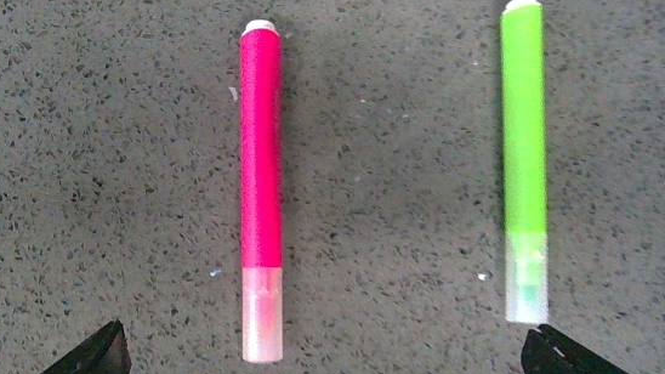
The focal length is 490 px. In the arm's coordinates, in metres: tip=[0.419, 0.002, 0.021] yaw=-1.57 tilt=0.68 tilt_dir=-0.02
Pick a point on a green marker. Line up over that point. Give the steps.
Green marker: at (523, 16)
Spot straight below the gripper: (292, 321)
Offset right in the picture ≈ 0.089 m
Offset up in the picture ≈ 0.120 m
Picture right, in the arm's axes = (cos(yaw), sin(yaw)) = (cos(-1.57), sin(-1.57)) = (0.001, -1.000)
Picture up, in the arm's axes = (-sin(yaw), cos(yaw)) = (1.000, 0.001)
Move = offset right × picture right + offset up × picture up = 0.089 × (0.001, -1.000) + 0.120 × (1.000, 0.001) = (0.120, -0.089) m
Goal = tip + move = (0.419, 0.002) + (0.120, -0.089) = (0.539, -0.087) m
Length of the move = √(0.120² + (-0.089)²) = 0.149 m
Already lined up (within 0.02 m)? 0.149 ≥ 0.02, so no
